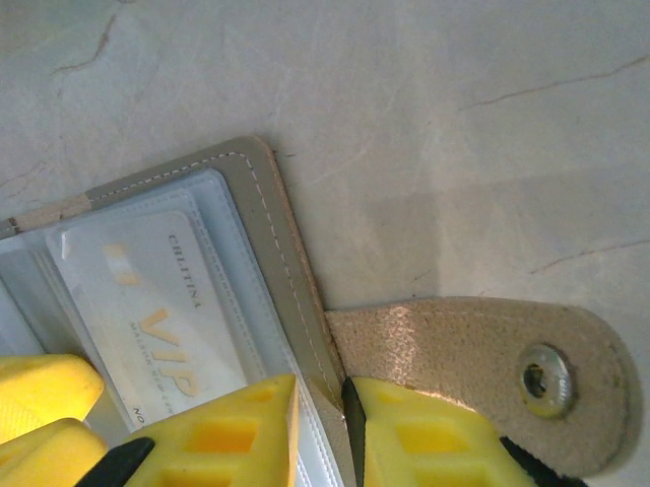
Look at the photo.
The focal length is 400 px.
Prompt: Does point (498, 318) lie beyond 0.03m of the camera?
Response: yes

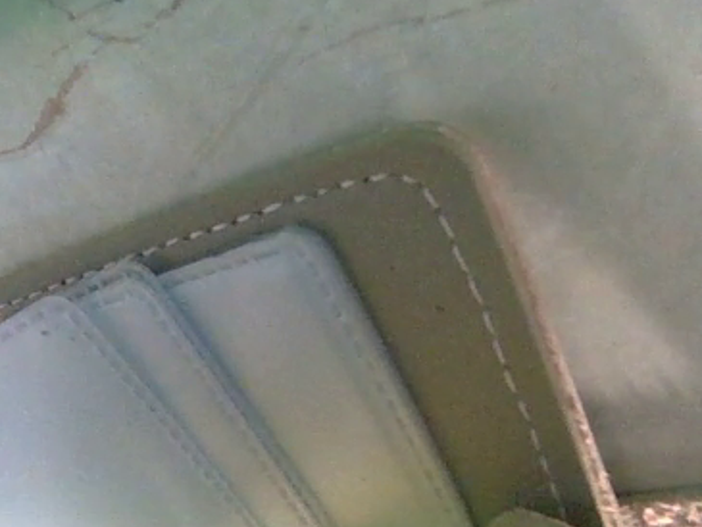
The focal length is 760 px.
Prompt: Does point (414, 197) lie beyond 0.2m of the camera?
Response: no

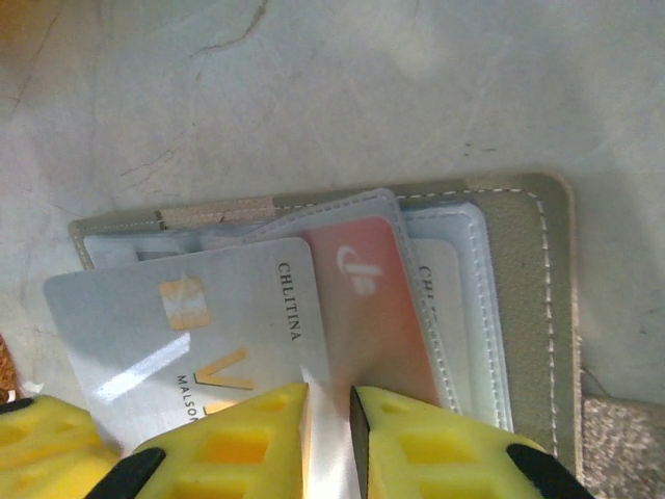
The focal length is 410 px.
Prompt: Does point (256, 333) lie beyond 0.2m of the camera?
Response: no

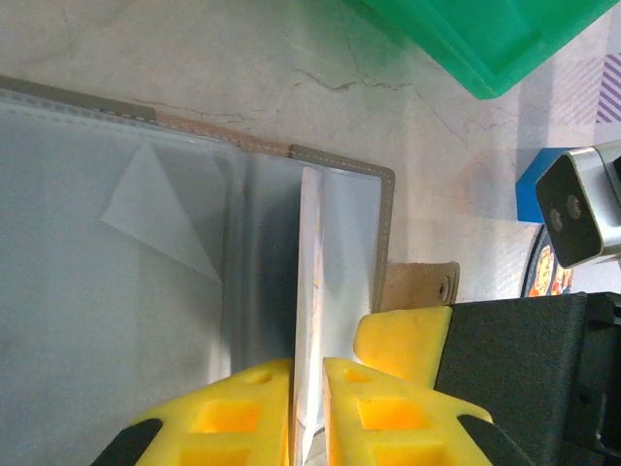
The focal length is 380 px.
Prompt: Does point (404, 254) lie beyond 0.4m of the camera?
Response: no

